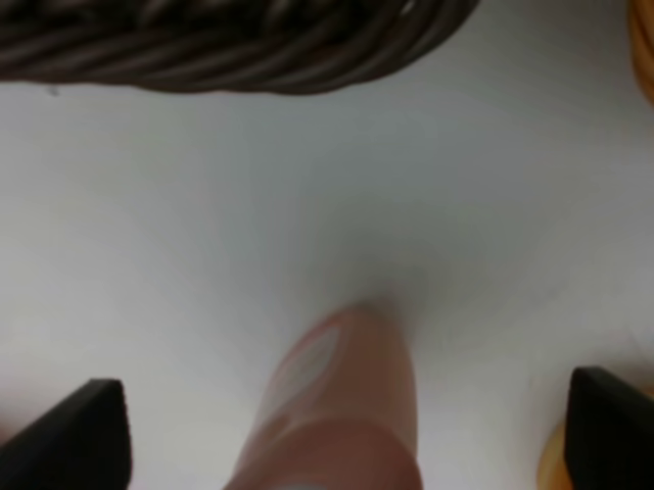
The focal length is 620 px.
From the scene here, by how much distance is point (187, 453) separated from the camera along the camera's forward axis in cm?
19.8

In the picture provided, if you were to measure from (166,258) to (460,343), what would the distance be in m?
0.095

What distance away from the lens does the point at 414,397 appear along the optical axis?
185mm

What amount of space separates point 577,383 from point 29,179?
16.5 centimetres

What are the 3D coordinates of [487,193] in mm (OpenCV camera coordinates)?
(48, -16, 190)

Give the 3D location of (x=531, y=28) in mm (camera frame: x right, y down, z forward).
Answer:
(60, -65, 186)

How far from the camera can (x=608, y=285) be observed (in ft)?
0.628

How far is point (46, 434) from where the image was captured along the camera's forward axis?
0.095 metres

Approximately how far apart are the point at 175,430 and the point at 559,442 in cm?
12.0

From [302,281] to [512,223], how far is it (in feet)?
0.218

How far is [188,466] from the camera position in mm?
198

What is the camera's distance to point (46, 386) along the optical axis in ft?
0.647

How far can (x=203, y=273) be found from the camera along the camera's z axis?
0.636 ft

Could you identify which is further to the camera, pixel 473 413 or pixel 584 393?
pixel 473 413

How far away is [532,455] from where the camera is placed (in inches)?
7.71

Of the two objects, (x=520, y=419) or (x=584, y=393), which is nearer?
(x=584, y=393)

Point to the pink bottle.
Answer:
(343, 407)
